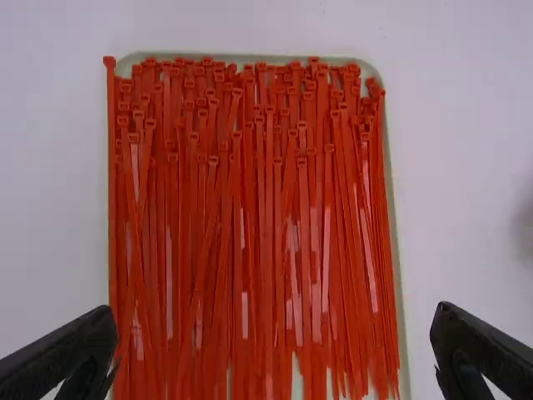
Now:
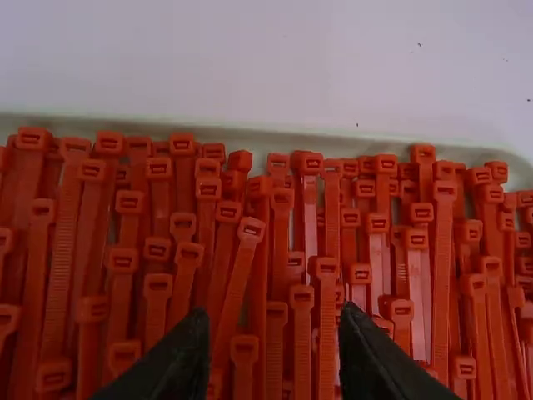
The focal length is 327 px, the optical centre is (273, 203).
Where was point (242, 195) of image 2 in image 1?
[233, 80]
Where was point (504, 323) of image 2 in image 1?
[350, 132]
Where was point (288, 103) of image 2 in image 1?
[253, 42]
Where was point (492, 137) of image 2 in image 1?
[359, 53]
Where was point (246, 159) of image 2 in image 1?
[234, 67]
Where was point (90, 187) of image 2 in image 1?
[174, 79]
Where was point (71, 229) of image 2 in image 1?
[169, 94]
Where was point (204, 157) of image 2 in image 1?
[216, 66]
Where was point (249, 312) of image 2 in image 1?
[238, 124]
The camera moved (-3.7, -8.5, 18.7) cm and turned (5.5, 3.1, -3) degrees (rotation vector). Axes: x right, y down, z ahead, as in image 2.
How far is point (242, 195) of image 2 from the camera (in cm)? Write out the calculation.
In image 1: (233, 80)
Lens distortion: small
With the camera's turn undone = (233, 80) rotated by (-5.5, -3.1, 3) degrees = (222, 112)
Shift in y = 112 - 195 = -83 px
Pixels from centre = 112 - 203 = -91 px
Depth = (focal length × move down - pixels from centre × move ahead) / shift = (327 × (-8.5) - (-91) × 18.7) / (-83) = (-2779.5 - (-1701.7)) / (-83) = -1077.8 / (-83) = 13.0 cm
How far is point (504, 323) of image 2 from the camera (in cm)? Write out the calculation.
In image 1: (350, 132)
Lens distortion: small
With the camera's turn undone = (350, 132) rotated by (-5.5, -3.1, 3) degrees = (333, 168)
Shift in x = 333 - 504 = -171 px
Pixels from centre = 333 - 273 = 60 px
Depth = (focal length × move right - pixels from centre × move ahead) / shift = (327 × (-3.7) - 60 × 18.7) / (-171) = (-1209.9 - 1122) / (-171) = -2331.9 / (-171) = 13.6 cm
